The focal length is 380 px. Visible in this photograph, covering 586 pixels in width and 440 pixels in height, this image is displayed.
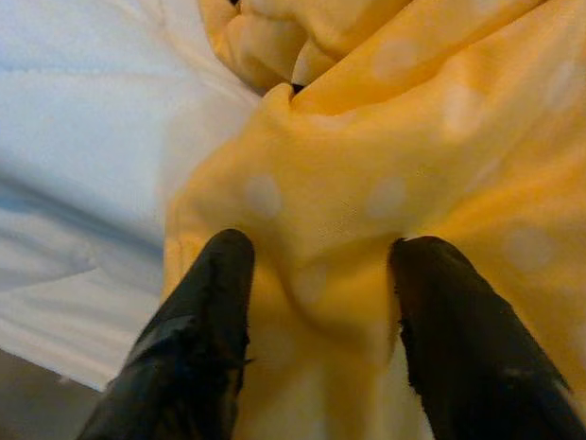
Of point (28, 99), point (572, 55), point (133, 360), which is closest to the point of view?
point (133, 360)

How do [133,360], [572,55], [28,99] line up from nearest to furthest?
[133,360]
[572,55]
[28,99]

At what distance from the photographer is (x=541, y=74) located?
84 mm

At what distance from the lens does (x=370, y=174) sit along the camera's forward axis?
0.087 meters

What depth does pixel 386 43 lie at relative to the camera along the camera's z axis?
90 mm

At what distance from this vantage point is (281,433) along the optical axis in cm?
10.1

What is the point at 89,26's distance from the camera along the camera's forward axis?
0.131 m

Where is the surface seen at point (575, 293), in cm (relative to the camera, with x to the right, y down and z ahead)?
(6.5, 1.7, 8.7)

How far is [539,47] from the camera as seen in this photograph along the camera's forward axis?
83 mm

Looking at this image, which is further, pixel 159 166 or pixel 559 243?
pixel 159 166

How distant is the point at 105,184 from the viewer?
0.117m

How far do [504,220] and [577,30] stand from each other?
0.143ft

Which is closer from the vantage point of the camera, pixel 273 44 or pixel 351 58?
pixel 351 58

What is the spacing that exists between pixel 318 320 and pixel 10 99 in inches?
4.33

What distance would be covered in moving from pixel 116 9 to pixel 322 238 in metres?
0.124

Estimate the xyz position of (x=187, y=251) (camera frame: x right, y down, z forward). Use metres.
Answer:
(-0.031, 0.009, 0.113)

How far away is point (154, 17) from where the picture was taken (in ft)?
0.513

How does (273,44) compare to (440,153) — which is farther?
(273,44)

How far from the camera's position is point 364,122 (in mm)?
88

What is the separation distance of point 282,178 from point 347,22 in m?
0.044

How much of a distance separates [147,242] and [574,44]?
130mm

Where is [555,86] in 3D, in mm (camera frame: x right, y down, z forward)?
(59, -30, 86)

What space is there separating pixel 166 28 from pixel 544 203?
15.1 centimetres
